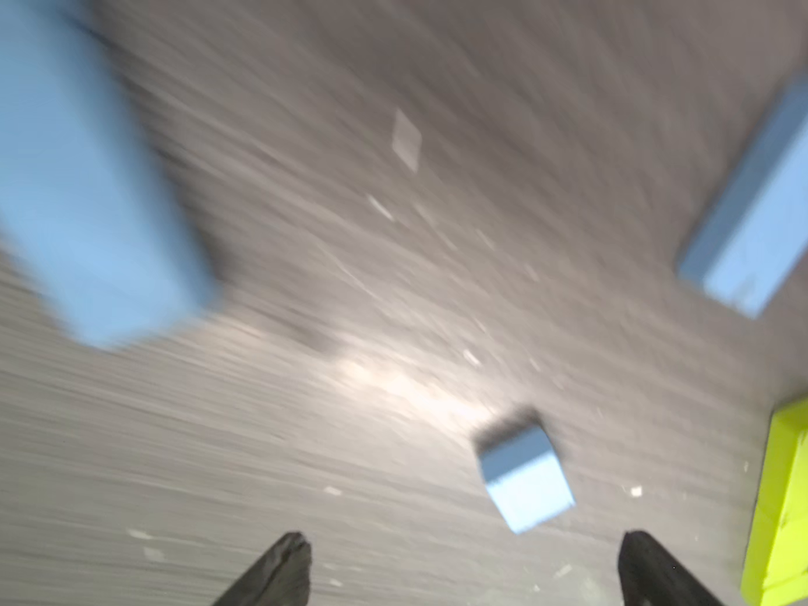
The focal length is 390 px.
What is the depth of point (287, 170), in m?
0.101
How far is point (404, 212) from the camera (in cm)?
11.1
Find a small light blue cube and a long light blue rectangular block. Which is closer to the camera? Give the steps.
Small light blue cube: pixel (525, 469), depth: about 14.3 cm
Long light blue rectangular block: pixel (41, 162), depth: about 7.9 cm
Comparison: 7.9 < 14.3
Closer to the camera: long light blue rectangular block
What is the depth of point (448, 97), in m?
0.101
